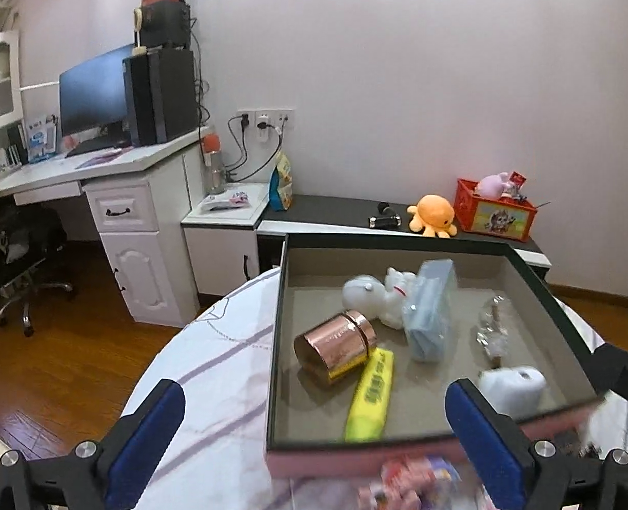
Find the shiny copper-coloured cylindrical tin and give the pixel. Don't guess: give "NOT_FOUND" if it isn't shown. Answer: <335, 346>
